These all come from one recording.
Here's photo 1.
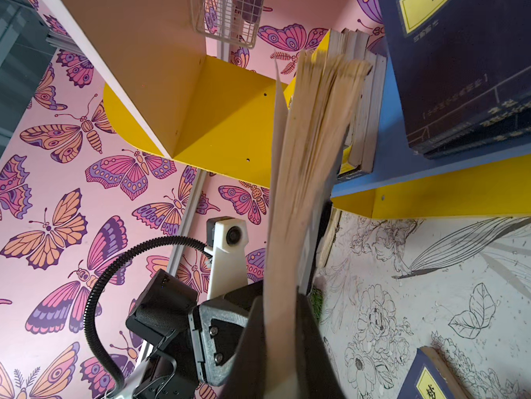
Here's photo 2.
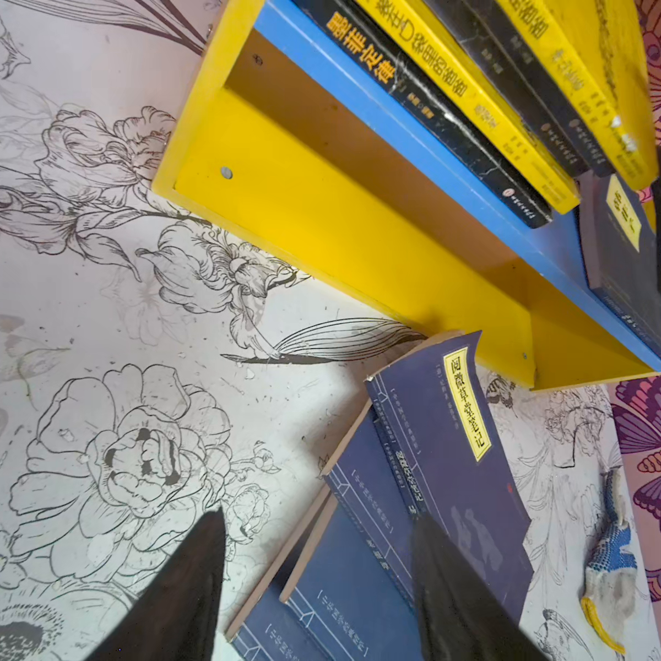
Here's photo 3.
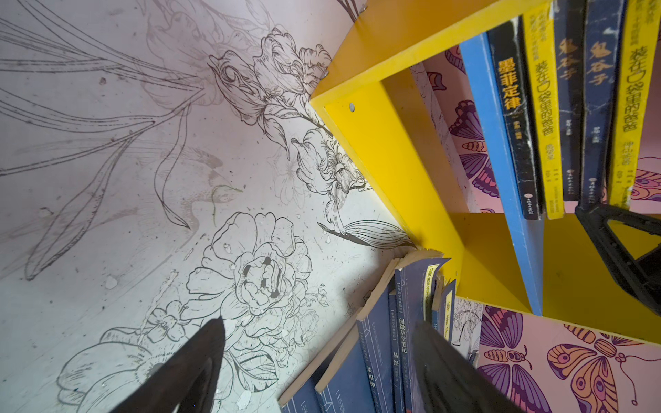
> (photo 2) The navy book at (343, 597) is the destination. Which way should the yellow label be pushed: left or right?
left
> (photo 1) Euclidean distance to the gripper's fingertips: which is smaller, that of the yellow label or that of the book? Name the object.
yellow label
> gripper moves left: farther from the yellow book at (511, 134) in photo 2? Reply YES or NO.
YES
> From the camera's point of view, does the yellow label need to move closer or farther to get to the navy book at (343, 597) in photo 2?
closer
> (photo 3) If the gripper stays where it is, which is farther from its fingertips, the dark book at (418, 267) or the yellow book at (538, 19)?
dark book
